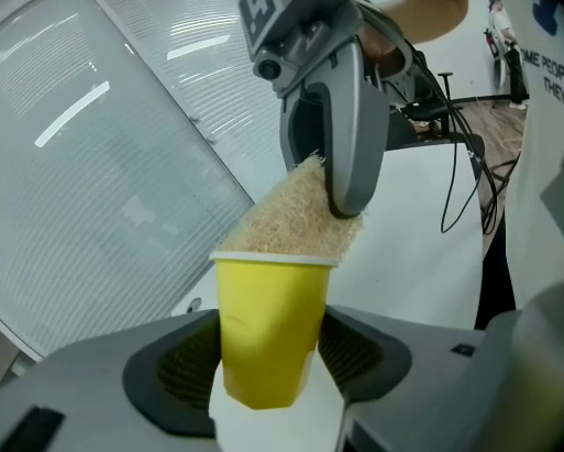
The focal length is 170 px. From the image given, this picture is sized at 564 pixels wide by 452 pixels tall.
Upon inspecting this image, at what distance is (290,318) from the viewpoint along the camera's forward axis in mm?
82

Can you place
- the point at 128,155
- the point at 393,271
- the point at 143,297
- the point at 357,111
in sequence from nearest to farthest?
the point at 357,111 < the point at 393,271 < the point at 128,155 < the point at 143,297

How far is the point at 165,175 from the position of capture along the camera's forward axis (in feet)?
1.400

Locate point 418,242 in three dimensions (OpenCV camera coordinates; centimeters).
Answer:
(21.5, 2.6, 22.4)

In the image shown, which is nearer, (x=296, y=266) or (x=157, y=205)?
(x=296, y=266)

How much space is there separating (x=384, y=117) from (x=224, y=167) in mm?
560

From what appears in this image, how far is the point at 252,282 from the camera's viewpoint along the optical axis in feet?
0.269

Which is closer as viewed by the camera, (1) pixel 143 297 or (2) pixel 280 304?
(2) pixel 280 304

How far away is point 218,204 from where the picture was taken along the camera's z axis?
54.8 centimetres

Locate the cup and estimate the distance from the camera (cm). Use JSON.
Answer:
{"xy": [271, 327], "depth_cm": 7.9}

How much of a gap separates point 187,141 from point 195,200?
201mm

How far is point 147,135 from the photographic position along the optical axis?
373 millimetres

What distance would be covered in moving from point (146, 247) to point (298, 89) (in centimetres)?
55.1

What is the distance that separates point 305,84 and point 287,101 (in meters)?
0.028

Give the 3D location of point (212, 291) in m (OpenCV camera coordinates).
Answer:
(-0.184, 0.179, 0.405)

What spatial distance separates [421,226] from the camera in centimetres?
23.9

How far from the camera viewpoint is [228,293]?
88 mm

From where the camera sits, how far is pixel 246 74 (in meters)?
0.546
